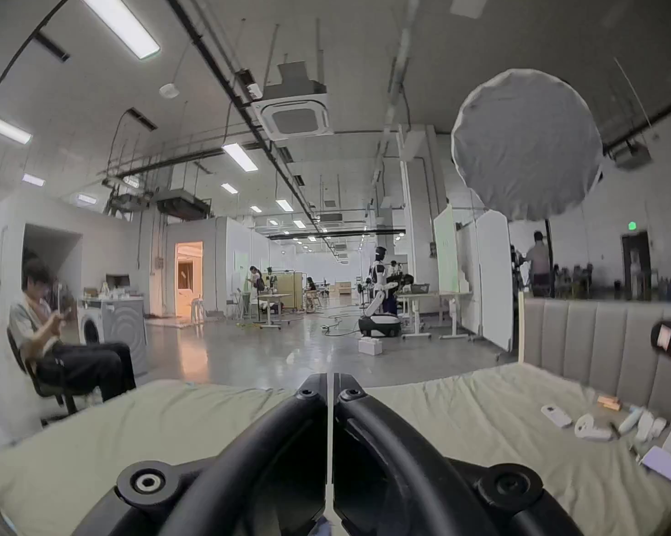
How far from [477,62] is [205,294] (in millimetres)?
8668

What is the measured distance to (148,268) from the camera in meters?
6.236

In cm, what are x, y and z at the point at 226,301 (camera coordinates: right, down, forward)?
(-298.0, 92.3, 668.7)

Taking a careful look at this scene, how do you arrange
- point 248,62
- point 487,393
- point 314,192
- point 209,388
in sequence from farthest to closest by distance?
point 314,192 → point 248,62 → point 209,388 → point 487,393

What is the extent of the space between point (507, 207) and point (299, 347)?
3.458 meters

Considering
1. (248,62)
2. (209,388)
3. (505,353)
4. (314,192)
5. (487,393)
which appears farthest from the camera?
(314,192)

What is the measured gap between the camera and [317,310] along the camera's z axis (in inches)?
281.91

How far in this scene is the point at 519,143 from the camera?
990mm

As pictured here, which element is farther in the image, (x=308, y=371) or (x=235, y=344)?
(x=235, y=344)

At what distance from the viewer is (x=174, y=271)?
22.239ft

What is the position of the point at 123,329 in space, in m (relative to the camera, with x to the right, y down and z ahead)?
(-2.093, 0.626, 1.974)

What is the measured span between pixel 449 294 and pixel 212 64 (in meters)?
4.767

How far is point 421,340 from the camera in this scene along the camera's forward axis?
3.762 m

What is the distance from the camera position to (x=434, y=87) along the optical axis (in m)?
4.524

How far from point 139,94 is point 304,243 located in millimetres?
6074

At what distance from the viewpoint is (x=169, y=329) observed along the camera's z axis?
5.067m

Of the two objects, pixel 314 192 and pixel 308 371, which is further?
pixel 314 192

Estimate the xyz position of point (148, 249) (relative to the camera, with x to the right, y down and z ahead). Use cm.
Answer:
(-542.2, -52.1, 629.3)

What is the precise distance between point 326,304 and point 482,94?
6585 mm

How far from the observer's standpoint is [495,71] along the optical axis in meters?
3.663

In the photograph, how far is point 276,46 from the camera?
358.5 cm

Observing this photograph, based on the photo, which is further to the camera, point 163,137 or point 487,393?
point 163,137

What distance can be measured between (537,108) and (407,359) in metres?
2.799
